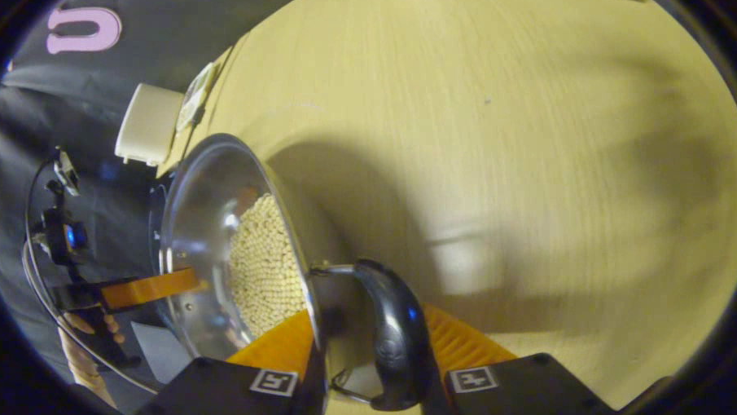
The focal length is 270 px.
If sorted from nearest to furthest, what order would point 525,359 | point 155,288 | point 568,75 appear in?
point 525,359 < point 568,75 < point 155,288

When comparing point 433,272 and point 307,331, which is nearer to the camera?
point 307,331

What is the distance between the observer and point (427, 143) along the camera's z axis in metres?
0.158

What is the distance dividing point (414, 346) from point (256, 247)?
198 millimetres

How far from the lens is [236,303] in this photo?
252 millimetres

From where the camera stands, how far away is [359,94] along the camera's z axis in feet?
0.637

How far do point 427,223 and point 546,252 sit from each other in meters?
0.073

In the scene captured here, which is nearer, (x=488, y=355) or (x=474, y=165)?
(x=488, y=355)

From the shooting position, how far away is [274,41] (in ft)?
0.994

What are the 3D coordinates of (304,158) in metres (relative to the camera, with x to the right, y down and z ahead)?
(-0.057, -0.049, 0.223)

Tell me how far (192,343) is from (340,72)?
1.213 ft

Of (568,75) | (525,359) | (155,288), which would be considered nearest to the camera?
(525,359)

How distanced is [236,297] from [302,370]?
220 millimetres

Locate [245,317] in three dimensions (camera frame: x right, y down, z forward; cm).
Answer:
(-13.4, 13.8, 24.1)

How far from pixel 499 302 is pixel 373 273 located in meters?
0.078

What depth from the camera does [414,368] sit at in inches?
3.26

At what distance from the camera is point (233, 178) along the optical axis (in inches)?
8.92

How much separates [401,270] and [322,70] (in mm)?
221

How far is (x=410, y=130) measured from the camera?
0.545 ft

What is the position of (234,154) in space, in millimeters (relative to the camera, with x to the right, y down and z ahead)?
(-117, -51, 201)

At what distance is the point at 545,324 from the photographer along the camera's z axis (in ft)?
0.349

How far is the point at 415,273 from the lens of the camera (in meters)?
0.155

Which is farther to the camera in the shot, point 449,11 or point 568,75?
point 449,11
